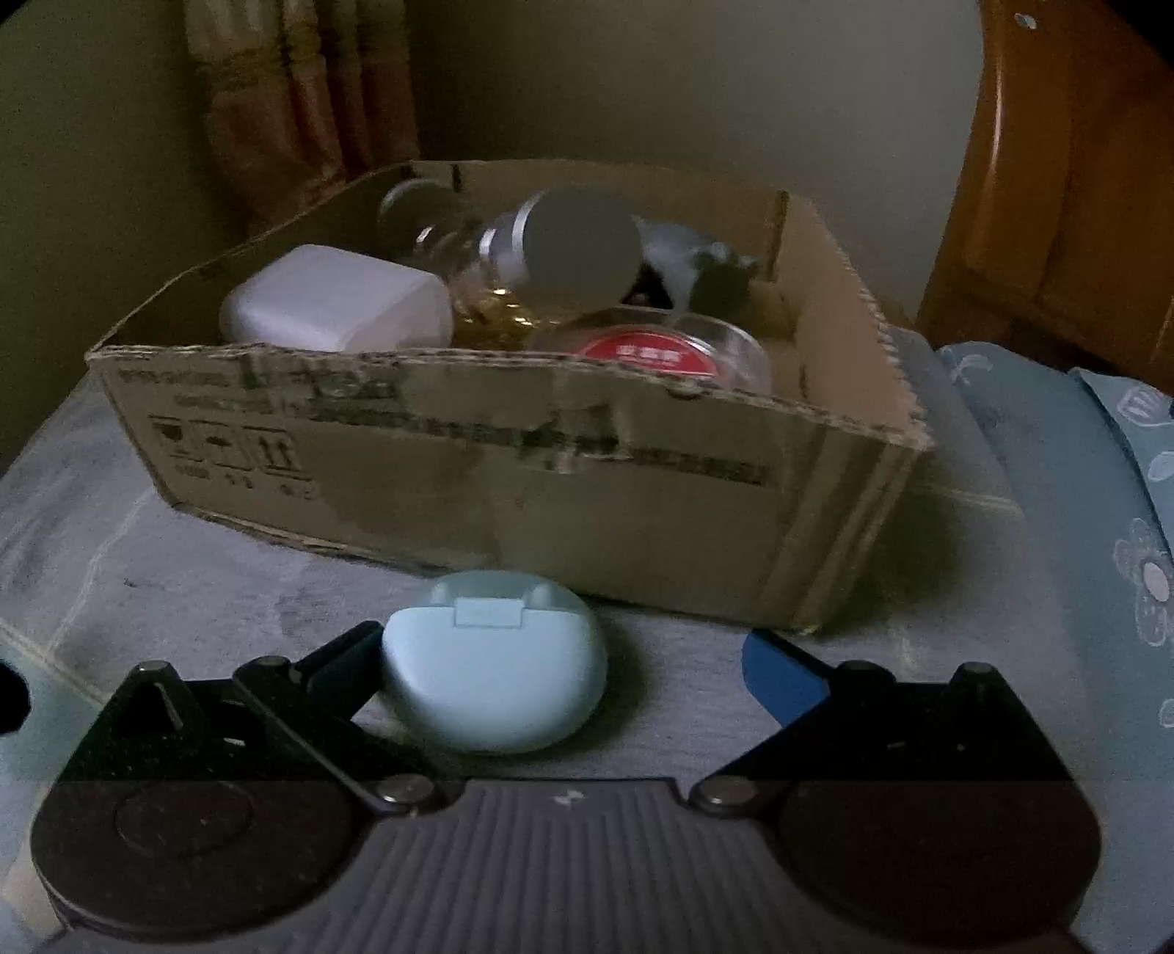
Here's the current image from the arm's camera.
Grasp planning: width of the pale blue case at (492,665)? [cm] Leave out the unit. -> 5.4
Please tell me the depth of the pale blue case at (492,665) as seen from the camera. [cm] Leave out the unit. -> 12.2
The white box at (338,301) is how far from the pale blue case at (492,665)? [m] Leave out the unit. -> 0.137
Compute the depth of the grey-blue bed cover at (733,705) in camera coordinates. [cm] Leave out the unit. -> 13.8
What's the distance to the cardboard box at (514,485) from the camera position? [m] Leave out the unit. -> 0.126
